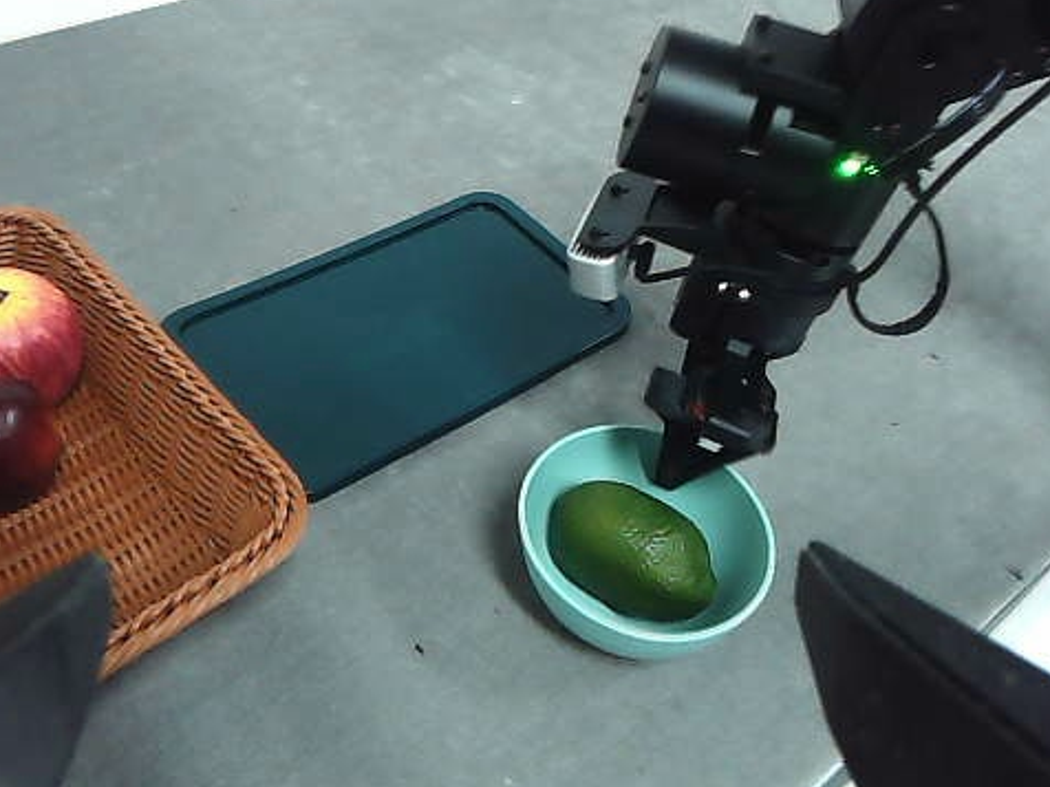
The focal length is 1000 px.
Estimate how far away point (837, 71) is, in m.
0.38
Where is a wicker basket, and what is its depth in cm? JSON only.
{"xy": [173, 488], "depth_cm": 51.2}
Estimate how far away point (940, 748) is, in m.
0.09
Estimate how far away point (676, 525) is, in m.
0.48
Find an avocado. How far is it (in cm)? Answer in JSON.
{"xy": [625, 545], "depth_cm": 47.3}
